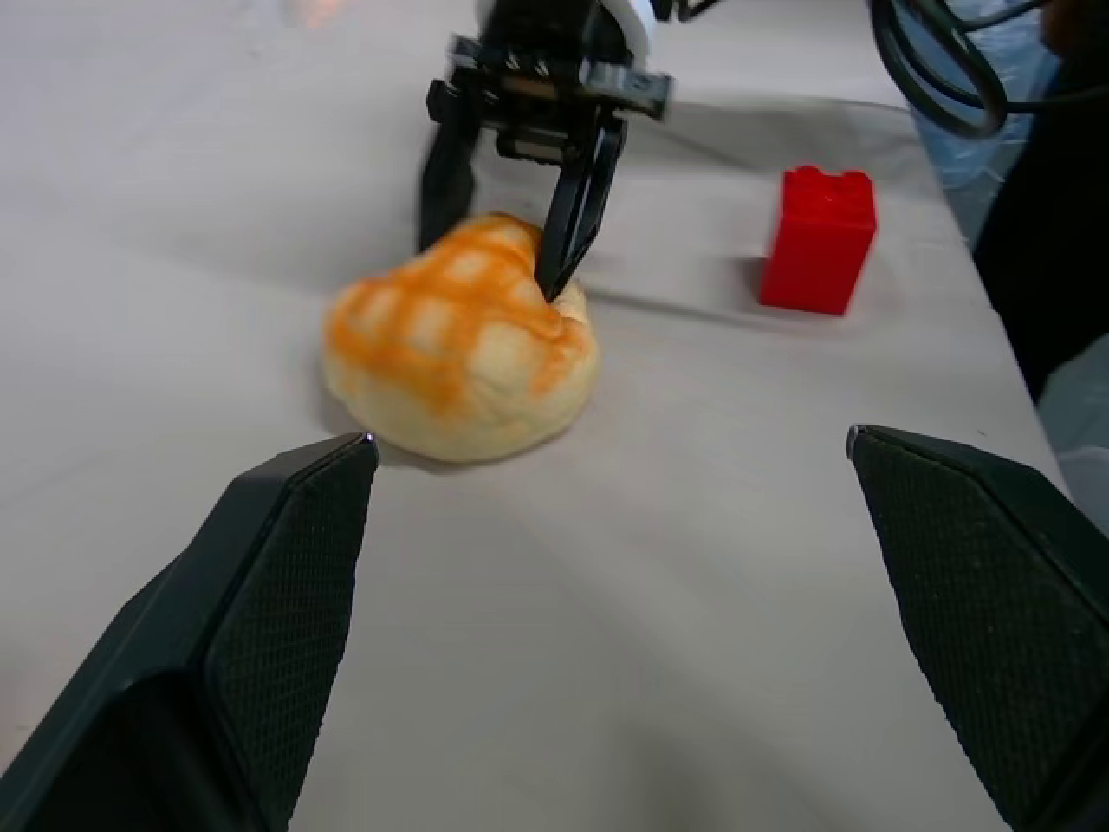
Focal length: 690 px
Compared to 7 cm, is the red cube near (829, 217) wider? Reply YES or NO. NO
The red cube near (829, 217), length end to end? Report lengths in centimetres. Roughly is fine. About 4 cm.
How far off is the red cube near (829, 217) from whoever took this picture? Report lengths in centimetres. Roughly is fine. I'd estimate 21 cm.
